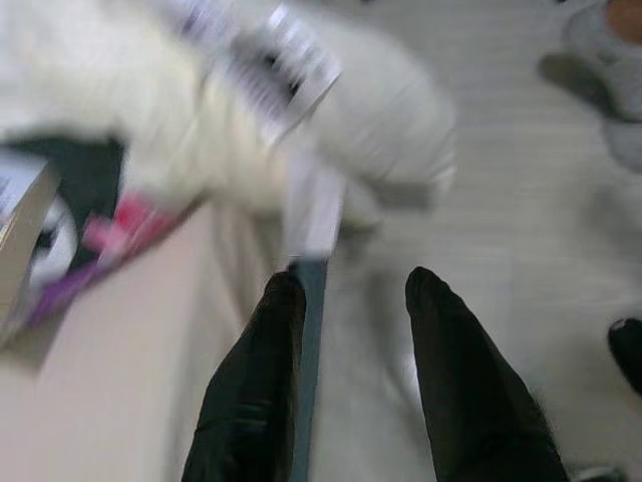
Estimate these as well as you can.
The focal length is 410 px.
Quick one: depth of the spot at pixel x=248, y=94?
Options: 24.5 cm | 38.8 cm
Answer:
24.5 cm
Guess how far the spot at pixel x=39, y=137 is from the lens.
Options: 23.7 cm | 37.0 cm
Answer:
23.7 cm
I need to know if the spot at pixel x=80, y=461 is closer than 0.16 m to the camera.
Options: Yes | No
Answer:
No
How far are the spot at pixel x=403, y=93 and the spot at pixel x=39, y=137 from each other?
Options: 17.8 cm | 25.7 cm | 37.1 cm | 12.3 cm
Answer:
25.7 cm
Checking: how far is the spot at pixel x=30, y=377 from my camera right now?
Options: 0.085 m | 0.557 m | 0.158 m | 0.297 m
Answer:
0.297 m
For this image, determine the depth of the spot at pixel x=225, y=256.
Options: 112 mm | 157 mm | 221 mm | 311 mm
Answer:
311 mm
